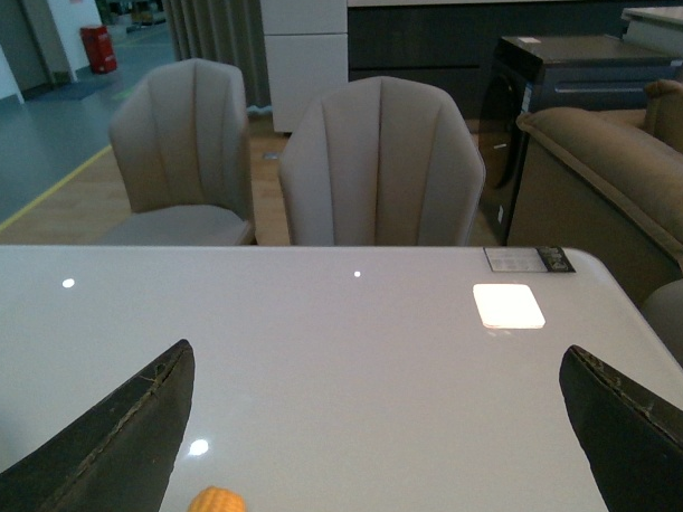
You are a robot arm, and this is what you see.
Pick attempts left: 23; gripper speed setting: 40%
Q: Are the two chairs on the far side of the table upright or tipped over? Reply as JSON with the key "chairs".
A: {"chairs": "upright"}
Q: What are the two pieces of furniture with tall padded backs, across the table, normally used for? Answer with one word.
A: Sitting
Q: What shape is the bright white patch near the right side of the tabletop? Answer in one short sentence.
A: It is roughly a square with rounded corners.
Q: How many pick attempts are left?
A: 23 pick attempts
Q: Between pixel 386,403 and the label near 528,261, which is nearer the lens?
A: Pixel 386,403
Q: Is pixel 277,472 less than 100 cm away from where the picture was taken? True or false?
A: True
